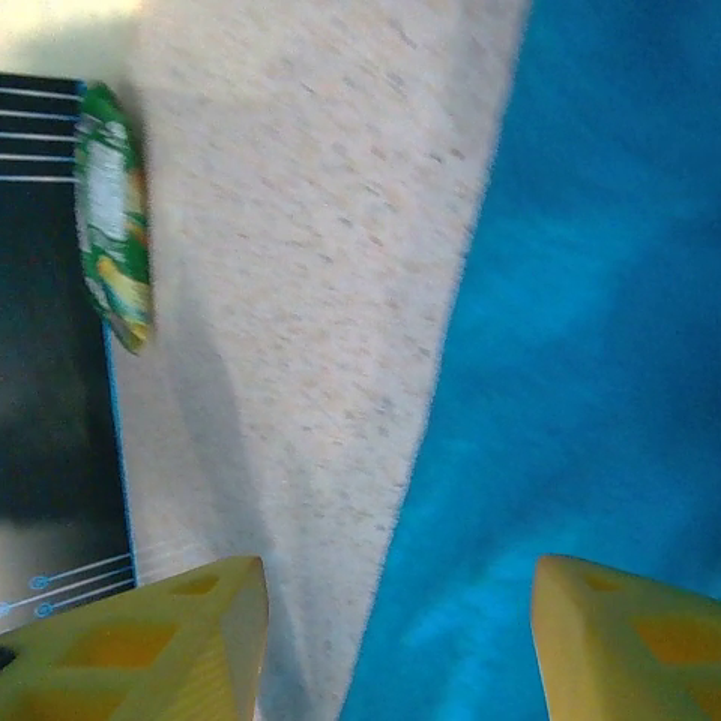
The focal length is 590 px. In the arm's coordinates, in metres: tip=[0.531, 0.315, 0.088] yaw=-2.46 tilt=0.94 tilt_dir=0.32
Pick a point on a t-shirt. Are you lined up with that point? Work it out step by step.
T-shirt: pixel (658, 376)
Spot straight below the gripper: (626, 487)
Gap right in the picture ≈ 0.006 m
Gap up in the picture ≈ 0.026 m
Picture right, in the arm's axes = (cos(yaw), sin(yaw)) = (cos(-2.46), sin(-2.46)) = (-0.777, -0.630)
Picture up, in the arm's axes = (-sin(yaw), cos(yaw)) = (0.630, -0.777)
Move = gap right × picture right + gap up × picture up = 0.006 × (-0.777, -0.630) + 0.026 × (0.630, -0.777) = (0.012, -0.024) m
Goal = tip + move = (0.531, 0.315) + (0.012, -0.024) = (0.543, 0.291) m
Length of the move = √(0.012² + (-0.024)²) = 0.027 m
Lined up (within 0.02 m)? 0.027 ≥ 0.02, so no
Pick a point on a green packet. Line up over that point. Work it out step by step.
Green packet: pixel (113, 241)
Spot straight below the gripper: (626, 487)
Gap right in the picture ≈ -0.366 m
Gap up in the picture ≈ 0.070 m
Picture right, in the arm's axes = (cos(yaw), sin(yaw)) = (cos(-2.46), sin(-2.46)) = (-0.777, -0.630)
Picture up, in the arm's axes = (-sin(yaw), cos(yaw)) = (0.630, -0.777)
Move = gap right × picture right + gap up × picture up = -0.366 × (-0.777, -0.630) + 0.070 × (0.630, -0.777) = (0.328, 0.176) m
Goal = tip + move = (0.531, 0.315) + (0.328, 0.176) = (0.859, 0.491) m
Length of the move = √(0.328² + 0.176²) = 0.372 m
Lined up before moving (within 0.02 m)? 0.372 ≥ 0.02, so no
